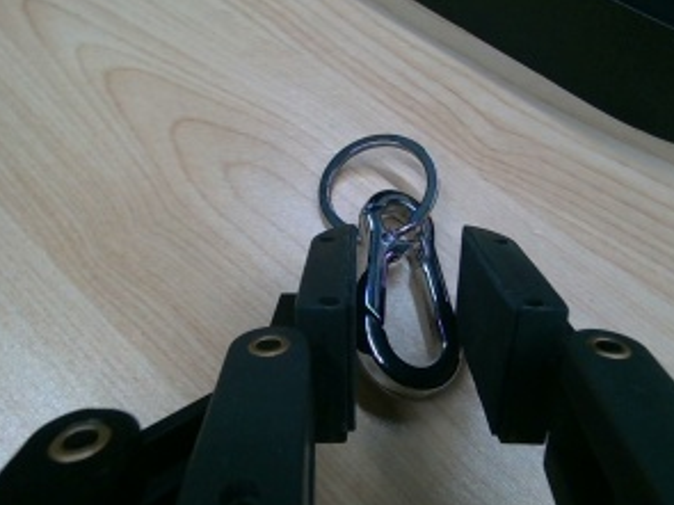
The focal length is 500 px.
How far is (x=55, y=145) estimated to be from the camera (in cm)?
13.5

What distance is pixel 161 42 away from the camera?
156 mm

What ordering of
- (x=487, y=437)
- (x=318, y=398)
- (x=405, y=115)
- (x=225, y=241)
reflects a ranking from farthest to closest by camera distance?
1. (x=405, y=115)
2. (x=225, y=241)
3. (x=487, y=437)
4. (x=318, y=398)

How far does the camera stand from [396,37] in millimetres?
159

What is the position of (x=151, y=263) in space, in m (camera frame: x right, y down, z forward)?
(-0.042, 0.003, 0.117)

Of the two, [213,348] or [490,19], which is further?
[490,19]

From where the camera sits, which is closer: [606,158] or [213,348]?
[213,348]

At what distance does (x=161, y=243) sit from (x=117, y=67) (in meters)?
0.07

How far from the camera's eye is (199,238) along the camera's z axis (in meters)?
0.12

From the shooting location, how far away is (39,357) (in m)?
0.11

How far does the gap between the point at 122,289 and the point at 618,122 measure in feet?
0.47

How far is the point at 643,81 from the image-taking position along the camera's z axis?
132mm

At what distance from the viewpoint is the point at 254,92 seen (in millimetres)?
146

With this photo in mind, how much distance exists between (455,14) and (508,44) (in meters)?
0.02

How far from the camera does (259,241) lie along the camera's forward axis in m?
0.12

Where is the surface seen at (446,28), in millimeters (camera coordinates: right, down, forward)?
(37, -74, 162)

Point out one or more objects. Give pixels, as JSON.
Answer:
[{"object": "carabiner keyring", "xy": [400, 295]}]

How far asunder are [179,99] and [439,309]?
97mm
